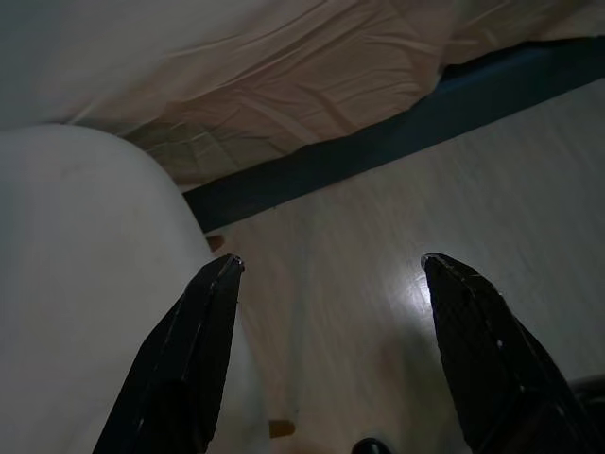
Prompt: Distance from camera: which is greater, the spot at 509,32 or the spot at 271,23?
a: the spot at 271,23
b: the spot at 509,32
Response: b: the spot at 509,32

Prompt: Quick one: depth of the spot at 358,49?
a: 0.419 m
b: 0.237 m
Response: a: 0.419 m

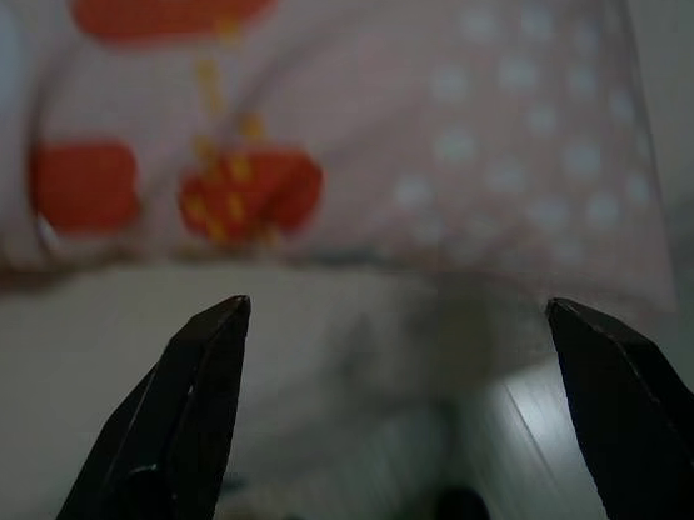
Prompt: Distance from camera: which is greater, the spot at 118,326 or the spot at 535,90?
a: the spot at 118,326
b: the spot at 535,90
Response: a: the spot at 118,326

Prompt: Quick one: depth of the spot at 14,113?
a: 0.465 m
b: 0.957 m
c: 0.226 m
Response: c: 0.226 m

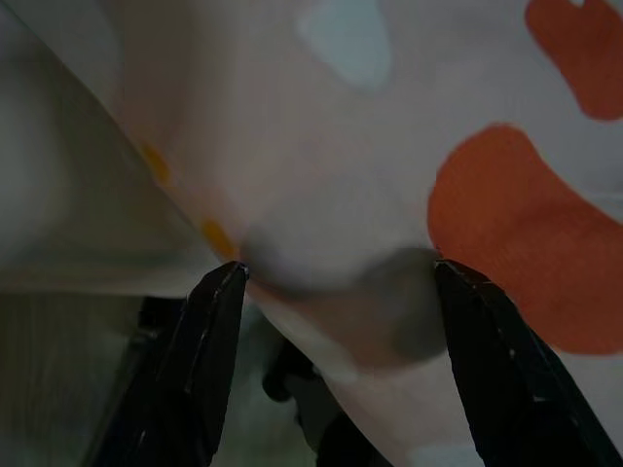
Prompt: Quick one: depth of the spot at 608,270?
a: 0.486 m
b: 0.237 m
c: 0.056 m
d: 0.116 m
Response: d: 0.116 m

